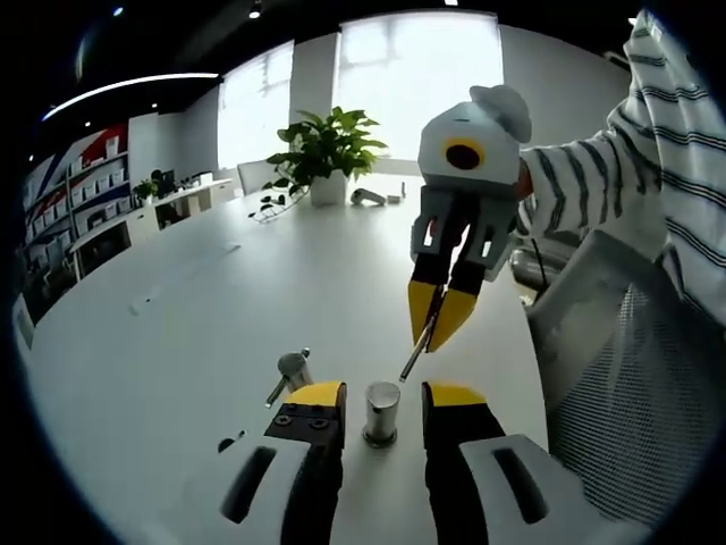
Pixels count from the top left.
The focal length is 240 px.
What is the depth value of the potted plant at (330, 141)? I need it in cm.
Its depth is about 70.0 centimeters.

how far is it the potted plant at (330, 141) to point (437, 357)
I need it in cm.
Looks like 74.4 centimeters.

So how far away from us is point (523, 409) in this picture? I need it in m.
It's roughly 0.166 meters from the lens.

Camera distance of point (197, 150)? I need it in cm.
Estimated at 314.2 centimeters.

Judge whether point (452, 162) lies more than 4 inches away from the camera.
Yes

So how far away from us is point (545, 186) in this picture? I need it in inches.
Looks like 7.4 inches.

